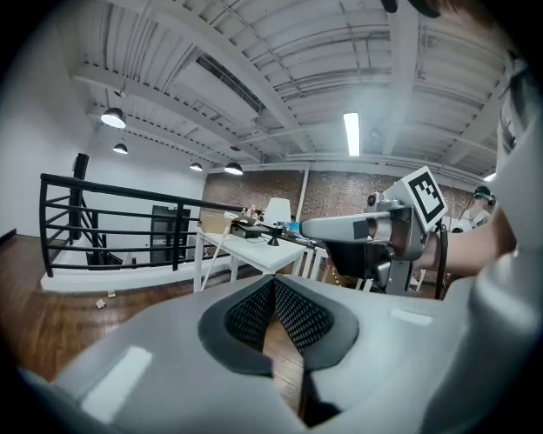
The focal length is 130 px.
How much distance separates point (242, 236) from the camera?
1057mm

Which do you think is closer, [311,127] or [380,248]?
[380,248]

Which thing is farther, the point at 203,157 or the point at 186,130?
the point at 203,157

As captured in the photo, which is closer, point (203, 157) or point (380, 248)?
point (380, 248)

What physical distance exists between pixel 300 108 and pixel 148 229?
24.765ft

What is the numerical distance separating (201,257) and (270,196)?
3.535 meters

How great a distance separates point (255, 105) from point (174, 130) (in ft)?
11.337

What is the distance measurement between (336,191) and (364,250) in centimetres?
360.6

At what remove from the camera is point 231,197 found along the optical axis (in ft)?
18.240

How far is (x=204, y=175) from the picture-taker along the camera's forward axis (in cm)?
666.4

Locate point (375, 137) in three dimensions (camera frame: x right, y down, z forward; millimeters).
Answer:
(2323, -1740, 2185)

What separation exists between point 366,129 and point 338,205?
1.944 meters

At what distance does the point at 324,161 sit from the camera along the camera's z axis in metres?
3.489

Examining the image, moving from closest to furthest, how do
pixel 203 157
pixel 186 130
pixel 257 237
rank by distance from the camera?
pixel 257 237, pixel 186 130, pixel 203 157

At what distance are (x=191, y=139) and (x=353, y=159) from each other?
213.86 inches

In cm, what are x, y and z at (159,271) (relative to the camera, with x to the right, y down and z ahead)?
(-130.0, 65.5, 120.3)

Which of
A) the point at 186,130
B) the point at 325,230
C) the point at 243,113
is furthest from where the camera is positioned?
the point at 186,130

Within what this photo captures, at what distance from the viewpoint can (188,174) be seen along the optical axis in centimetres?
592.7

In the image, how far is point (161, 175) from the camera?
4825 millimetres

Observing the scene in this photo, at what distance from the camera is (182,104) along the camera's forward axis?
6.640 ft

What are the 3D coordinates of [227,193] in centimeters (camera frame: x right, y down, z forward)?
(-199.4, -106.2, 572.8)

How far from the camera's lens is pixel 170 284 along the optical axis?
3.968 feet

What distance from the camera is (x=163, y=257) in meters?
5.572
